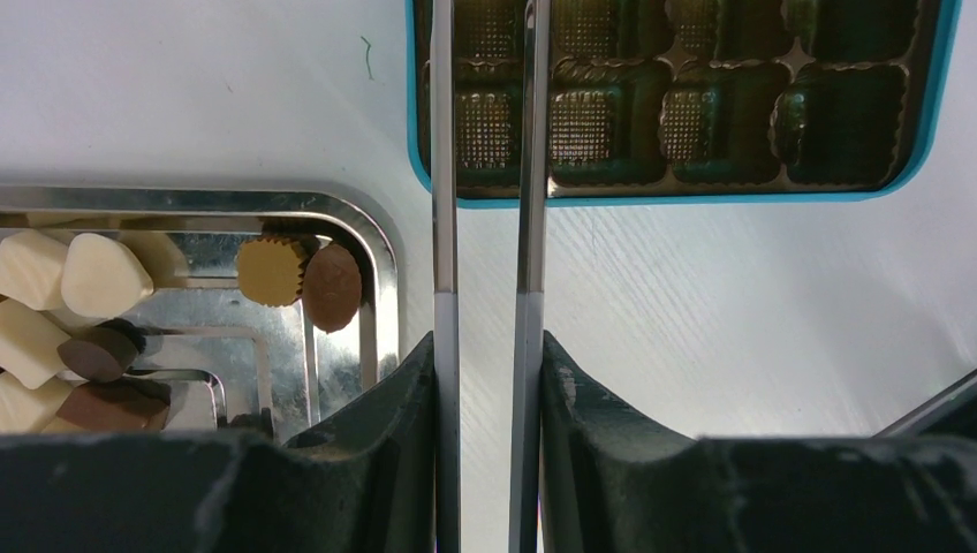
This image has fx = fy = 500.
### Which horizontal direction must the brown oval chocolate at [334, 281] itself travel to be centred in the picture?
right

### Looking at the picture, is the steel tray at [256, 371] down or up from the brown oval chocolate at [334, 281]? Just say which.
down

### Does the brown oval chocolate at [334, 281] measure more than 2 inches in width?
nope

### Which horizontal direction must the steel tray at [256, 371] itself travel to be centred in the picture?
right

